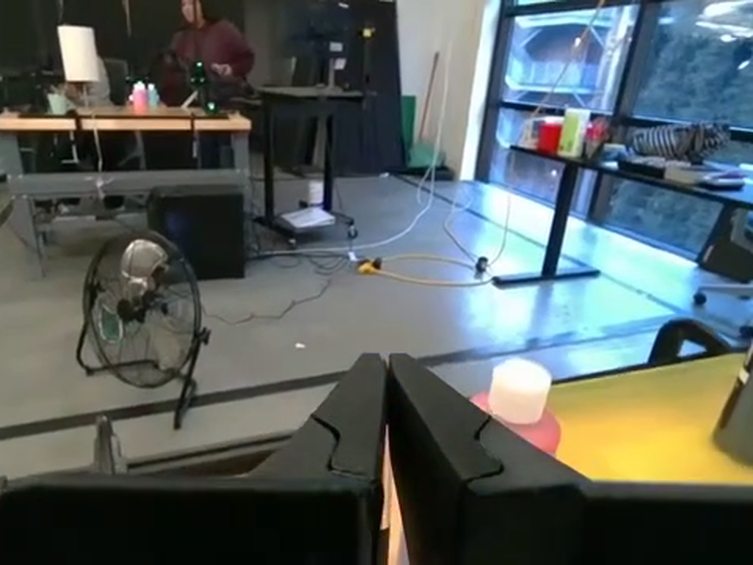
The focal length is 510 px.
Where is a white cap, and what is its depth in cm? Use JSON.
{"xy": [523, 379], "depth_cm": 25.0}
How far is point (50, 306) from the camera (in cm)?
245.4
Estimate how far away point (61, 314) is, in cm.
239.2
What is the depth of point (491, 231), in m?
3.874
